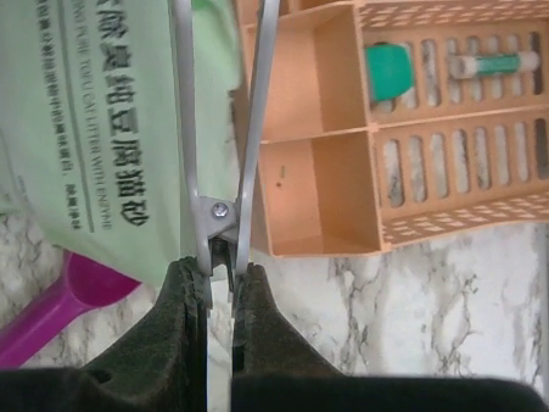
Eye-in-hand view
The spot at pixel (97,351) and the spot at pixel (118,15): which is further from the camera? spot at pixel (97,351)
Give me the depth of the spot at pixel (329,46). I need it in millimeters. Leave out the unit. 375
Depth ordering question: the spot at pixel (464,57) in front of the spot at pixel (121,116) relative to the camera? no
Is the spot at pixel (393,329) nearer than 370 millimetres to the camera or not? no
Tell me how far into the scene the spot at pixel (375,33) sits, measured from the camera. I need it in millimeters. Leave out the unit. 439
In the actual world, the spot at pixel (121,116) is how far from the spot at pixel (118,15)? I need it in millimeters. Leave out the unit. 40
